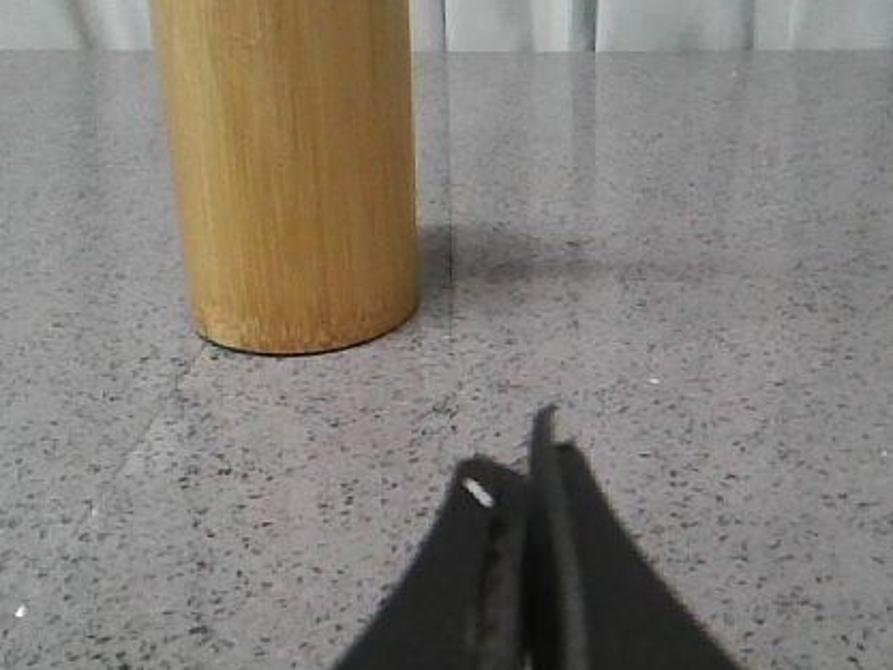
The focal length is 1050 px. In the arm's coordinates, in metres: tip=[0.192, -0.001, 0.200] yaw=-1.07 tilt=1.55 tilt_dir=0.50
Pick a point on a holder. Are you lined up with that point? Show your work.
Holder: at (281, 140)
Going straight down, the gripper lands: below the image
Error right in the image ≈ -0.072 m
Error up in the image ≈ 0.209 m
Image right, in the arm's axes = (cos(yaw), sin(yaw)) = (cos(-1.07), sin(-1.07)) = (0.480, -0.877)
Image up, in the arm's axes = (-sin(yaw), cos(yaw)) = (0.877, 0.480)
Move = error right × image right + error up × image up = -0.072 × (0.480, -0.877) + 0.209 × (0.877, 0.480) = (0.149, 0.163) m
Target = tip + move = (0.192, -0.001) + (0.149, 0.163) = (0.341, 0.162) m
Length of the move = √(0.149² + 0.163²) = 0.221 m
Lined up (within 0.02 m)? 0.221 ≥ 0.02, so no
